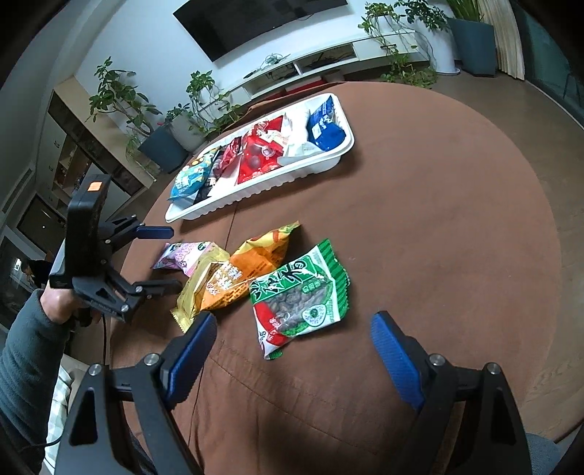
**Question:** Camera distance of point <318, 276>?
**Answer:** 15 centimetres

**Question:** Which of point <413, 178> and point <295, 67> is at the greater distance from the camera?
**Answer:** Point <295, 67>

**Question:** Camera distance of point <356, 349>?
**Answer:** 13 centimetres

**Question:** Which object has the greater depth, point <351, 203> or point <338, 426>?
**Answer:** Point <351, 203>

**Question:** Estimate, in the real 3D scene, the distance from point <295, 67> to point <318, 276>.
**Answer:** 194 centimetres

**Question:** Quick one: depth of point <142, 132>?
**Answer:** 186 centimetres

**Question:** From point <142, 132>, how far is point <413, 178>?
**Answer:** 282 centimetres

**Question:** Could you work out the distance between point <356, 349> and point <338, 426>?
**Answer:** 5 centimetres

